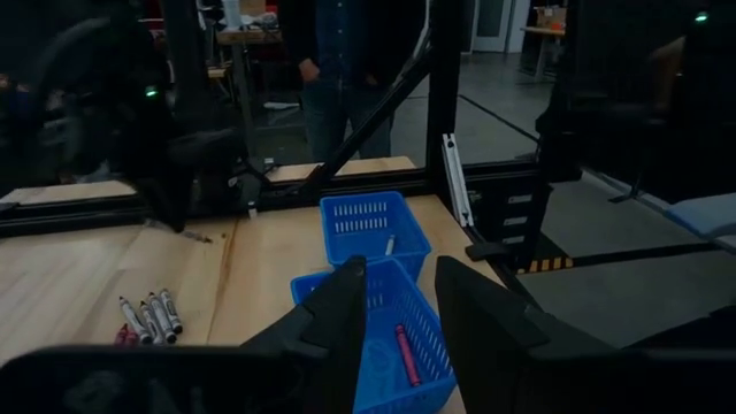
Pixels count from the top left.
**Question:** teleop check: sideways distance from claw to the red crayon at x=407, y=357?
**Answer:** right: 2.3 cm

**Question:** Figure out whether the silver-grey crayon at x=167, y=299 lies left or right of the hand.
**Answer:** left

**Question:** Along the approach direction, how far is the silver-grey crayon at x=167, y=299 past the fingertips?
**Answer:** roughly 26.0 cm

**Question:** Along the approach direction, how far must the gripper still advance to reach the red crayon at x=407, y=357?
**Answer:** roughly 17.9 cm

**Question:** Gripper vs the red crayon at x=407, y=357 in the camera picture: move up or move down to point straight at it?
**Answer:** down

**Question:** Where does the silver-grey crayon at x=167, y=299 lie vertically with respect to the gripper's line of approach, according to the wrist camera?
**Answer:** down: 18.1 cm

